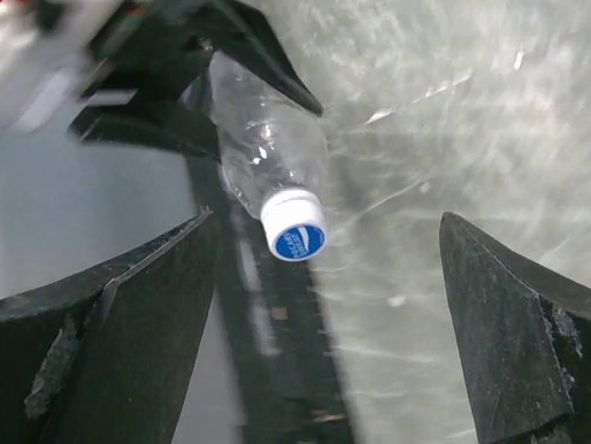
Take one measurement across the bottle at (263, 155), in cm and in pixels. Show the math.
Real span ≈ 6.4 cm
Opposite edges: (220, 163), (326, 145)
Span in the image = √((326 − 220)² + (163 − 145)²) = 108 px
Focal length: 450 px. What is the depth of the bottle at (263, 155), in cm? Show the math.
Distance = focal length × real span ÷ span in the image = 450 × 6.4 ÷ 108 = 26.7 cm
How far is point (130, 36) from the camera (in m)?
0.216
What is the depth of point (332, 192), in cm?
45.6
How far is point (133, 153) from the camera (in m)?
0.570
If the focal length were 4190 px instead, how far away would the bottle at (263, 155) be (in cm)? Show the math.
Distance = focal length × real span ÷ span in the image = 4190 × 6.4 ÷ 108 = 248.3 cm
